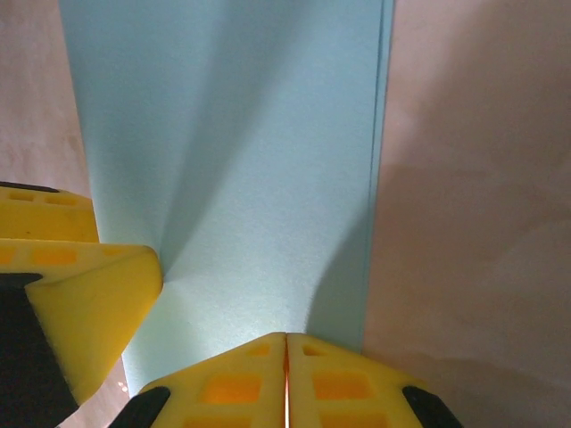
So how far away from us is pixel 498,304 in this picture?
[A] 0.21 m
[B] 0.11 m
[C] 0.06 m
[C] 0.06 m
Based on this photo, what's the distance between the paper near 241,160 and pixel 530,196?
[A] 0.06 m
[B] 0.04 m
[C] 0.09 m
[A] 0.06 m
How far away from the viewer does the paper near 241,160 sit?
[A] 0.09 m
[B] 0.05 m
[C] 0.15 m
[D] 0.03 m
[A] 0.09 m
What depth would a depth sensor at the camera report for pixel 64,238?
[A] 0.12 m
[B] 0.22 m
[A] 0.12 m
Is pixel 40,325 less than 0.1 m away from where the picture was taken?
[A] No
[B] Yes
[B] Yes
What's the as-the-crow-flies distance from pixel 498,304 to pixel 64,238?
[A] 0.13 m
[B] 0.06 m
[C] 0.29 m
[A] 0.13 m
If I'm looking through this camera, how far away is pixel 265,175?
[A] 0.04 m
[B] 0.08 m
[B] 0.08 m
Can you tell how far pixel 19,109 is from the camera?
[A] 0.13 m
[B] 0.18 m
[B] 0.18 m
